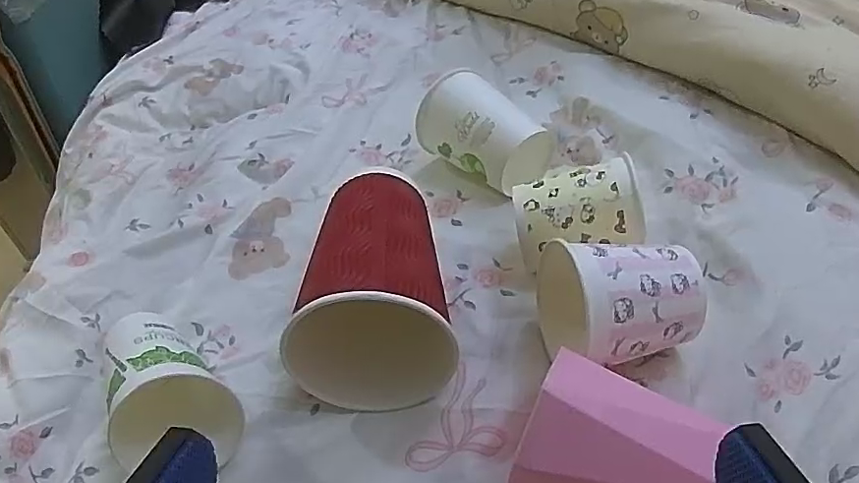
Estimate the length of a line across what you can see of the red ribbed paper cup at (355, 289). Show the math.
Actual span ≈ 12.4 cm
Edges: (334, 193), (382, 410)
Apparent span = √((382 - 334)² + (410 - 193)²) = 222 px
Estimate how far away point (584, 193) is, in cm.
32.8
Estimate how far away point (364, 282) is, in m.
0.266
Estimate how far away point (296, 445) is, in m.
0.297
